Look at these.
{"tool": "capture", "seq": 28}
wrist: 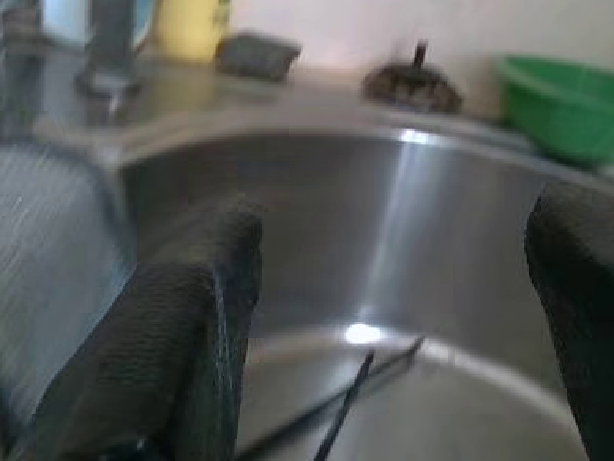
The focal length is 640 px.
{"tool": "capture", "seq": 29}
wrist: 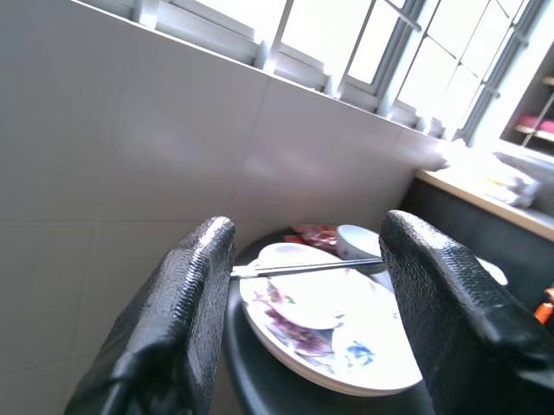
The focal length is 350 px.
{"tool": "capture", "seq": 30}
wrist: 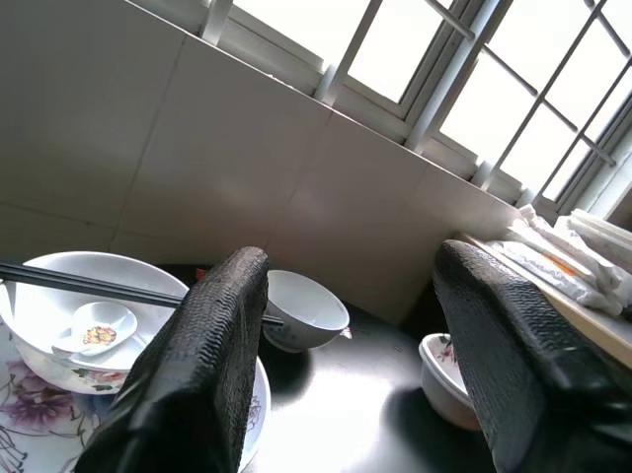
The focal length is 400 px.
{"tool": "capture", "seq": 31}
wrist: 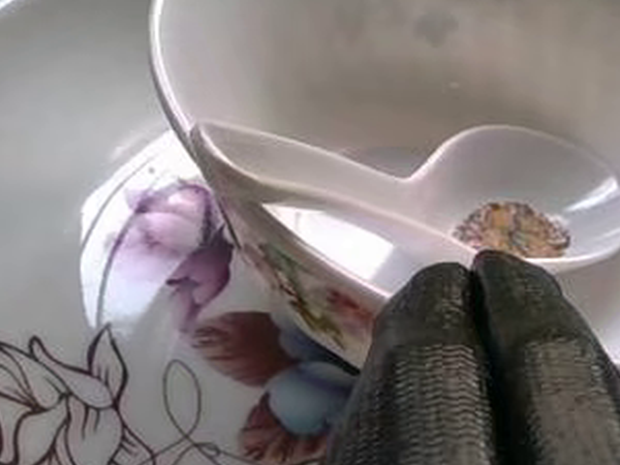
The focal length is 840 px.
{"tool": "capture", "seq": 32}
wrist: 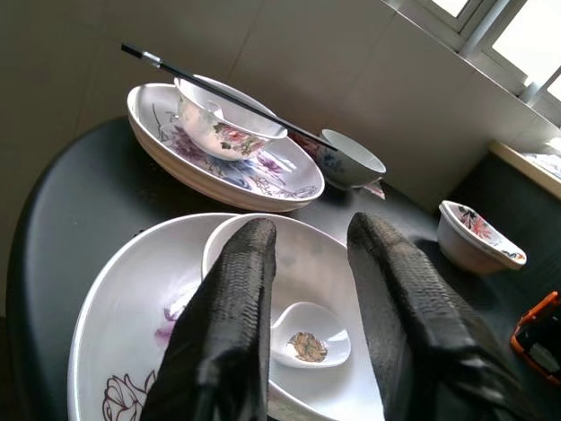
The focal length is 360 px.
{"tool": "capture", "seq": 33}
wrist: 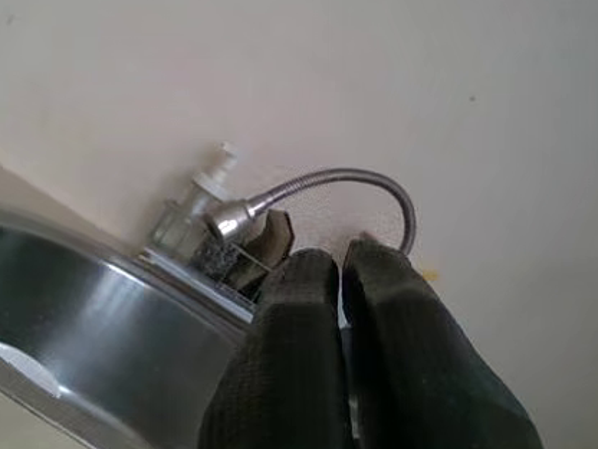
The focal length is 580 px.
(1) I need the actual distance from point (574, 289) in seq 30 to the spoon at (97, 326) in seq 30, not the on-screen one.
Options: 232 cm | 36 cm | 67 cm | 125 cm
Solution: 67 cm
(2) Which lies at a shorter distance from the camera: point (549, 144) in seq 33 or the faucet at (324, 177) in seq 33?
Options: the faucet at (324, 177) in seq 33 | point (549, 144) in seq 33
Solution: the faucet at (324, 177) in seq 33
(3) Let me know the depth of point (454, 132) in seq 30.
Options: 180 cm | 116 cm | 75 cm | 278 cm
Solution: 75 cm
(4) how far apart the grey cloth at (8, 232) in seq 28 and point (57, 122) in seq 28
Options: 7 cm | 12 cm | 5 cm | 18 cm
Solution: 12 cm
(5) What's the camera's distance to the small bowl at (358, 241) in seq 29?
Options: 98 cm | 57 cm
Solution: 57 cm
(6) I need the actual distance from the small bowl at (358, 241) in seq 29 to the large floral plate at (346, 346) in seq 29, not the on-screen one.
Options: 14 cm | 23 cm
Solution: 23 cm
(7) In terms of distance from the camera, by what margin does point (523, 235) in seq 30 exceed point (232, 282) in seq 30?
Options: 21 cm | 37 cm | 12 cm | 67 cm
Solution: 67 cm
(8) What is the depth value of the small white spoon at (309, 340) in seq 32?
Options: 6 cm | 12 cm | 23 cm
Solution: 23 cm
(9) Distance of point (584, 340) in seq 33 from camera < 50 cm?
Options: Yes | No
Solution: No
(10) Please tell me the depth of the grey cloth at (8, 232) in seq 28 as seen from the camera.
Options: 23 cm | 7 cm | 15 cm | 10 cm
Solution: 23 cm
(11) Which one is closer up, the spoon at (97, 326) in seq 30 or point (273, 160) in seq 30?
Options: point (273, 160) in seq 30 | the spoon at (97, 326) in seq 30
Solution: the spoon at (97, 326) in seq 30
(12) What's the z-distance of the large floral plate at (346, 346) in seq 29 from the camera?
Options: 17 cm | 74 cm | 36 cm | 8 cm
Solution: 36 cm
